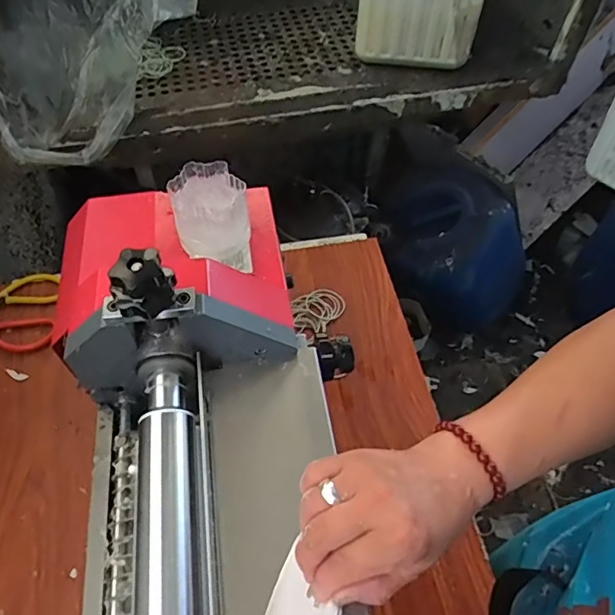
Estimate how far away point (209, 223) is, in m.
0.476
